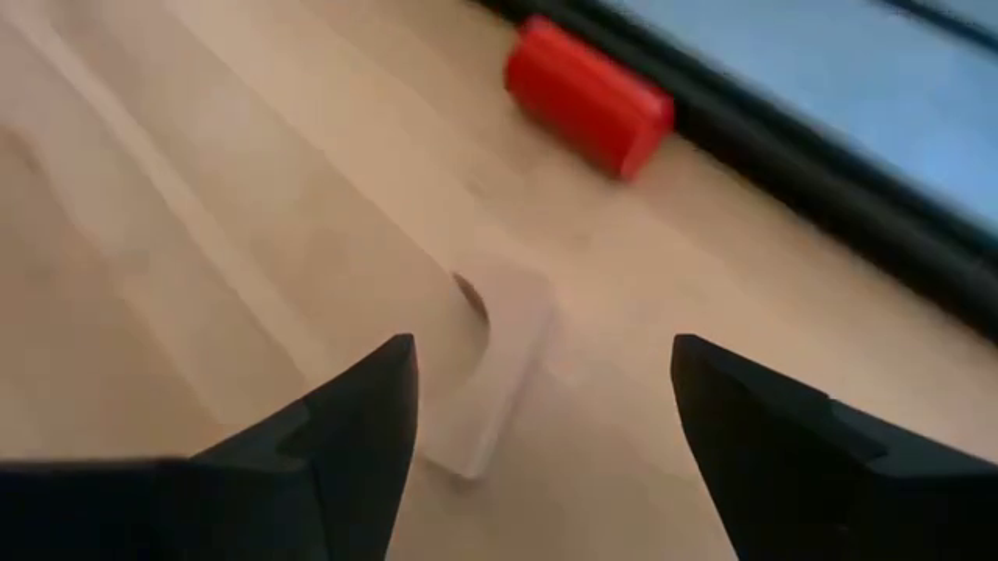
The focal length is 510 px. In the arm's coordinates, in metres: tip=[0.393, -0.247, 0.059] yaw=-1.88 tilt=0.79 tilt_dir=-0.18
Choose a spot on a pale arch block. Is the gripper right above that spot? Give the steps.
Pale arch block: pixel (498, 366)
Where the gripper would land: (553, 413)
Error right in the image ≈ -0.018 m
Error up in the image ≈ 0.015 m
Image right, in the arm's axes = (cos(yaw), sin(yaw)) = (cos(-1.88), sin(-1.88)) = (-0.304, -0.953)
Image up, in the arm's axes = (-sin(yaw), cos(yaw)) = (0.953, -0.304)
Move = error right * image right + error up * image up = -0.018 * (-0.304, -0.953) + 0.015 * (0.953, -0.304) = (0.020, 0.013) m
Goal = tip + move = (0.393, -0.247) + (0.020, 0.013) = (0.413, -0.234) m
Distance to move = sqrt(0.020^2 + 0.013^2) = 0.024 m
Lined up (within 0.02 m)? 0.024 >= 0.02, so no
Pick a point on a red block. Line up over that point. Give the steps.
Red block: pixel (588, 94)
Where the gripper would land: (553, 413)
Error right in the image ≈ 0.017 m
Error up in the image ≈ 0.103 m
Image right, in the arm's axes = (cos(yaw), sin(yaw)) = (cos(-1.88), sin(-1.88)) = (-0.304, -0.953)
Image up, in the arm's axes = (-sin(yaw), cos(yaw)) = (0.953, -0.304)
Move = error right * image right + error up * image up = 0.017 * (-0.304, -0.953) + 0.103 * (0.953, -0.304) = (0.093, -0.048) m
Goal = tip + move = (0.393, -0.247) + (0.093, -0.048) = (0.486, -0.295) m
Distance to move = sqrt(0.093^2 + (-0.048)^2) = 0.105 m
Lined up to begin with (within 0.02 m)? 0.105 >= 0.02, so no
